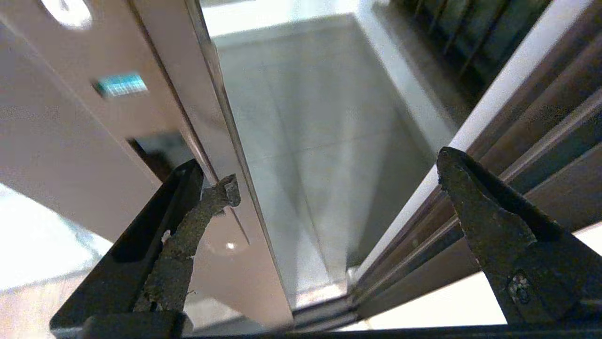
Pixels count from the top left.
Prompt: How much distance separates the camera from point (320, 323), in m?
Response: 1.085

